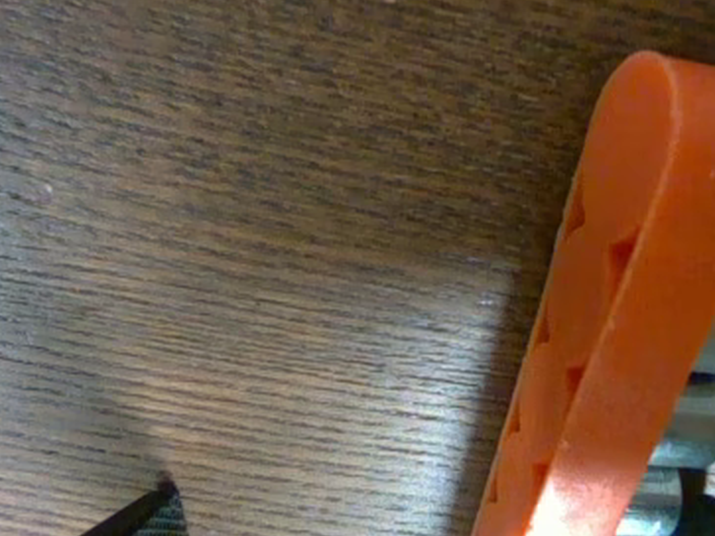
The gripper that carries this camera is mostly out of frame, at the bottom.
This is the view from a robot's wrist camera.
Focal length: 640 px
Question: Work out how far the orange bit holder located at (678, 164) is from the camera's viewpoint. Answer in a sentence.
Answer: The orange bit holder located at (678, 164) sits 52 mm from the camera.

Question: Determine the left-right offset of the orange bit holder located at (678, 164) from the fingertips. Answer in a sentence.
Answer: In the left-right direction, the orange bit holder located at (678, 164) is displaced from the claw by 21 mm to the right.

